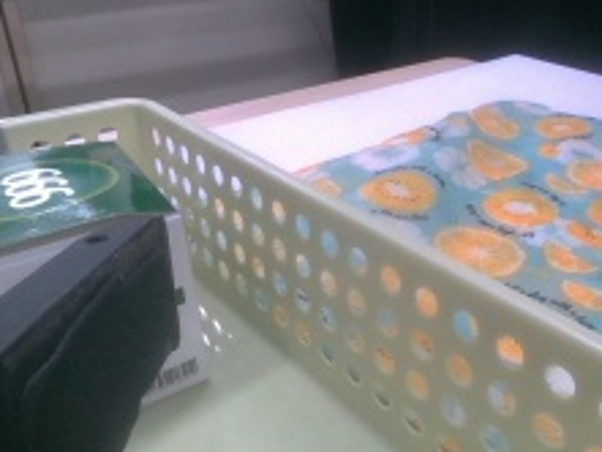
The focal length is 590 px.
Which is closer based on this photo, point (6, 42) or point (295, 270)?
point (295, 270)

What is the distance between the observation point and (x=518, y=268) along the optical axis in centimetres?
30.0

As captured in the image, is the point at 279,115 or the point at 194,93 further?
the point at 194,93

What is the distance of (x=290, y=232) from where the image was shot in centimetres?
22.2

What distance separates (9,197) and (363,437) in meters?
0.15

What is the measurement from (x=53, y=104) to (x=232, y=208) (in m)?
1.44

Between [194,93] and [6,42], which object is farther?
[194,93]

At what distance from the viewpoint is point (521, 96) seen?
1.790 ft

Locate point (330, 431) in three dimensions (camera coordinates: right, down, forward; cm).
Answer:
(1.2, 7.4, 21.8)

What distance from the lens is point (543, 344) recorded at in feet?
0.46

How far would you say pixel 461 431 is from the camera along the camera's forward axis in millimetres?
174

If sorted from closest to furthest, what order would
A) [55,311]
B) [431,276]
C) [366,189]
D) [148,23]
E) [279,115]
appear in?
[55,311], [431,276], [366,189], [279,115], [148,23]

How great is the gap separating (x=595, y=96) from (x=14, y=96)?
1339mm

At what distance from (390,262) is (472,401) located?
1.84 inches

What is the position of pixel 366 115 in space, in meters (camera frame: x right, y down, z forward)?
(0.058, -0.096, 0.509)

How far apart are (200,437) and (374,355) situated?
71 mm

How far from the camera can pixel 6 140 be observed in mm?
282

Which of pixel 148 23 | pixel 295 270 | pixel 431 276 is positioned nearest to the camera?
pixel 431 276

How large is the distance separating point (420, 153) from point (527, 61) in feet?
1.12

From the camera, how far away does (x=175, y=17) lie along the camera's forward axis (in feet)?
5.33

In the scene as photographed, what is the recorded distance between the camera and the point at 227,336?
10.55 inches

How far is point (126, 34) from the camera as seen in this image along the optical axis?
1575mm

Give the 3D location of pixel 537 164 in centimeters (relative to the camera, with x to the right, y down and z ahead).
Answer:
(17.2, -4.4, 40.7)
